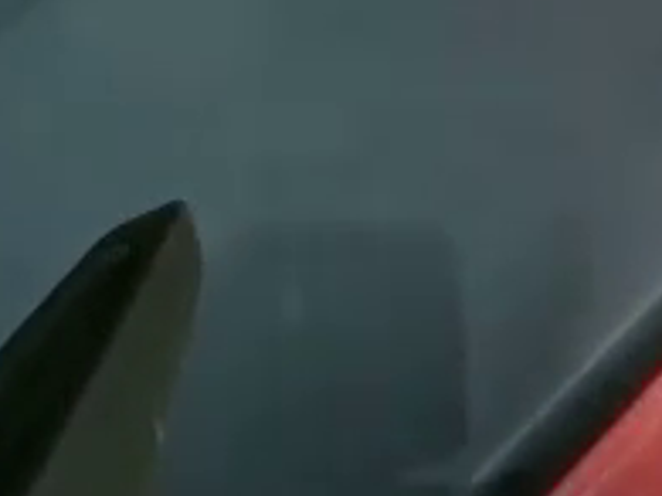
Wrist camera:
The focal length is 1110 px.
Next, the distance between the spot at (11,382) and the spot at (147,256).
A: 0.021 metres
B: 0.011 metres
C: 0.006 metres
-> A
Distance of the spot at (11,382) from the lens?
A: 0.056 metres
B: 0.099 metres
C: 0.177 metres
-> B
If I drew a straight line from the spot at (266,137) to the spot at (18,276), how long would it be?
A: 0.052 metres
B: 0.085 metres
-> A
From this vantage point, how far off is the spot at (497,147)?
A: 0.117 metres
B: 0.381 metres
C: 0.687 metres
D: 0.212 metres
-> D
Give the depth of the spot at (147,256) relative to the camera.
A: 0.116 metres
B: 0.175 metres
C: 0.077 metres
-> A
